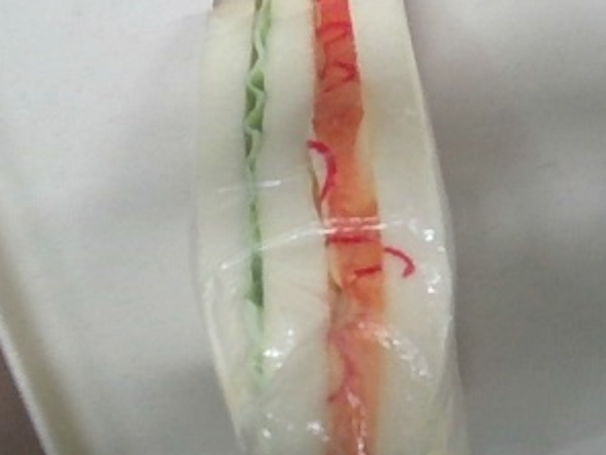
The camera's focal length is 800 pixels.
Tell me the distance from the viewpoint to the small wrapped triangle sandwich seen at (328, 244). ~5.9 inches
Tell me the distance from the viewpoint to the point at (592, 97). ~8.4 inches
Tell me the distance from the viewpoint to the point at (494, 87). ~8.4 inches
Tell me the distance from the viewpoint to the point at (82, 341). ~9.6 inches
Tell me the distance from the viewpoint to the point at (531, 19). ~8.2 inches
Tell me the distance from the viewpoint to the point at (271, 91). ~7.0 inches
